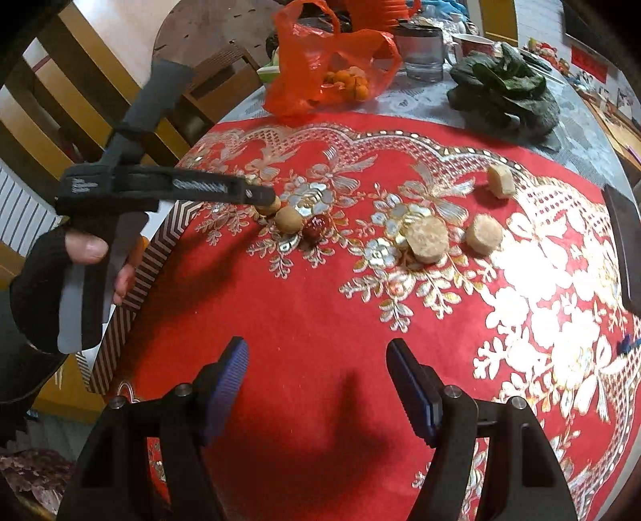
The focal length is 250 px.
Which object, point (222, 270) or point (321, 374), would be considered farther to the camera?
point (222, 270)

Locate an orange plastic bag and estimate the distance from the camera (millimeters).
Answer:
(333,68), 336 millimeters

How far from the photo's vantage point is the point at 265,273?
21.6 cm

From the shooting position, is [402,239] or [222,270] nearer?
[402,239]

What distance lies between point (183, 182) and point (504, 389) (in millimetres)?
237

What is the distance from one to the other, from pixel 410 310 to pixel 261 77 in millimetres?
557

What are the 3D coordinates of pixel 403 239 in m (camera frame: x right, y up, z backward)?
(0.070, 0.030, -0.187)

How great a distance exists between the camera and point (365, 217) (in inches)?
8.16

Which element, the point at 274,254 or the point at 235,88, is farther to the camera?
the point at 235,88

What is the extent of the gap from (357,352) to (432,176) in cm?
17.6

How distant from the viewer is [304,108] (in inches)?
12.52

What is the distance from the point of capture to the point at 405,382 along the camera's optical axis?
9.0 cm

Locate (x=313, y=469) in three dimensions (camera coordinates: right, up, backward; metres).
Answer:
(-0.002, -0.135, -0.134)

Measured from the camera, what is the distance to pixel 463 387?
12.7 centimetres

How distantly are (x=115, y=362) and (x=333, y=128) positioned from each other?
0.432m

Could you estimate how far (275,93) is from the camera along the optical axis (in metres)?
0.305

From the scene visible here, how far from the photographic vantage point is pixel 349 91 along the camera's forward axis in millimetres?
286

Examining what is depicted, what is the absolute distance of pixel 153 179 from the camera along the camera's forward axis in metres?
0.104
